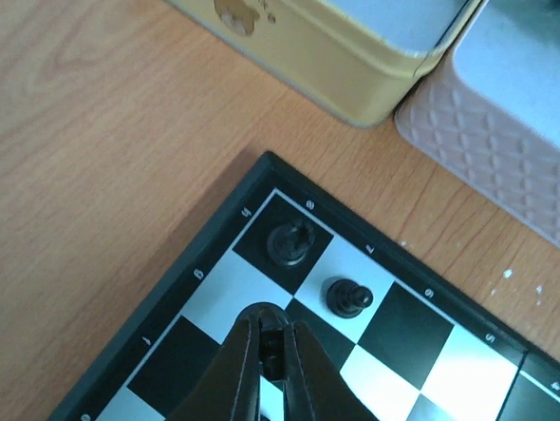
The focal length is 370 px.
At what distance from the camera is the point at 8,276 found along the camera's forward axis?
5.90 inches

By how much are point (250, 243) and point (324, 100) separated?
0.277ft

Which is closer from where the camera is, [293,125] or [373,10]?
[293,125]

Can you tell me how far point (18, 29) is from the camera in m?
0.178

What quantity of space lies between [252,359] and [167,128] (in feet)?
0.431

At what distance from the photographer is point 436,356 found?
0.154 metres

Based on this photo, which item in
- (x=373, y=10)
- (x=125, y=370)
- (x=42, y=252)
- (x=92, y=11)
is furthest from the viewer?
(x=373, y=10)

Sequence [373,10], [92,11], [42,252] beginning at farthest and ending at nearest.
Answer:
[373,10] → [92,11] → [42,252]

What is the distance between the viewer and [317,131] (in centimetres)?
19.0

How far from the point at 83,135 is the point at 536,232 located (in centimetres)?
23.0

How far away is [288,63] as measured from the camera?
18.0 centimetres

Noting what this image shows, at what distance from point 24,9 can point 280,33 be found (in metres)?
0.132

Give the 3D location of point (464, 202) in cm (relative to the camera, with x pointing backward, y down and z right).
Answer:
(-19.3, -0.4, 9.5)

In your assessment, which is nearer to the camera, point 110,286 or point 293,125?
point 110,286

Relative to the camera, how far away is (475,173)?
186 millimetres

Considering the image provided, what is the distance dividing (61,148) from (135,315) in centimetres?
8.6

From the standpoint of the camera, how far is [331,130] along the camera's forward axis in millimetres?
191

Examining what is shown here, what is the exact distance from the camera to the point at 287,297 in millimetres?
150

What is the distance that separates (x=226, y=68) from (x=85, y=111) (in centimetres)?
7.2

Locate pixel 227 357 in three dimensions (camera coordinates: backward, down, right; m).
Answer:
(-0.073, 0.029, -0.010)

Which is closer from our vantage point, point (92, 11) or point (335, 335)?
point (335, 335)

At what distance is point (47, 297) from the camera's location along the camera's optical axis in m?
0.150

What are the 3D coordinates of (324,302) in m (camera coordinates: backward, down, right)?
(-0.152, 0.037, 0.018)
